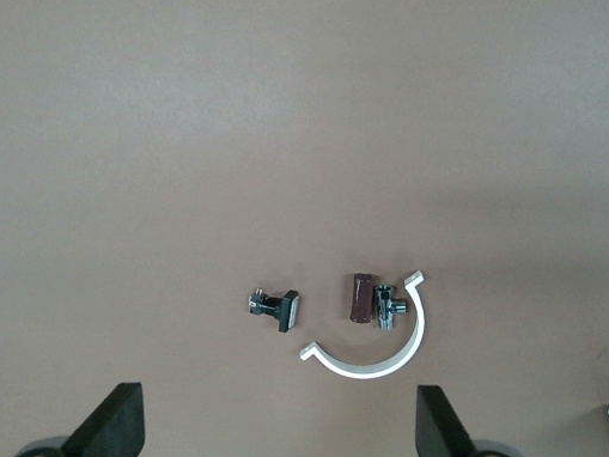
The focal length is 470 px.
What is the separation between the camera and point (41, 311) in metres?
0.679

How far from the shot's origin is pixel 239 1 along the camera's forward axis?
0.571 meters

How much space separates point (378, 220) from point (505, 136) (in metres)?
0.187

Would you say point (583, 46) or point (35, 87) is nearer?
point (583, 46)

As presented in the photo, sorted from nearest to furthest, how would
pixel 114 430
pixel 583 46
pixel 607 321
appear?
pixel 114 430 < pixel 583 46 < pixel 607 321

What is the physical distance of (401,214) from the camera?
1.978ft

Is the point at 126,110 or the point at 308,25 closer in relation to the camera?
the point at 308,25

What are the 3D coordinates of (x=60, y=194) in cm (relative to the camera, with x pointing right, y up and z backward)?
(-33.7, 4.7, -64.1)

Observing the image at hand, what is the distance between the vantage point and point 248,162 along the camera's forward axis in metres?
0.609

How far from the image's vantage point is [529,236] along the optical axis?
1.944ft

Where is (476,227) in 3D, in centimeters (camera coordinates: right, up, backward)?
(22.3, 0.1, -59.7)

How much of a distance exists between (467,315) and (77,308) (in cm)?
55.3

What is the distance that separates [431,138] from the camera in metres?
0.581

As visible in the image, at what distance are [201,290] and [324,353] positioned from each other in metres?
0.193

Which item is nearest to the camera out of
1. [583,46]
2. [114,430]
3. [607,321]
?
[114,430]

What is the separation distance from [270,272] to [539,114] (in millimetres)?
394

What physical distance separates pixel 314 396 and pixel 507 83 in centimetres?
49.1

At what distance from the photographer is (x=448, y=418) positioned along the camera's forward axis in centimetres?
12.4

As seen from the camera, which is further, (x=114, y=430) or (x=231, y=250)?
(x=231, y=250)

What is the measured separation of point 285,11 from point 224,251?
0.317 metres

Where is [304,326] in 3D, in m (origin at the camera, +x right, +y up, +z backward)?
(0.000, -0.136, -0.645)

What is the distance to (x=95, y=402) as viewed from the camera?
700 mm

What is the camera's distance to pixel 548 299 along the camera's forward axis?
23.86 inches
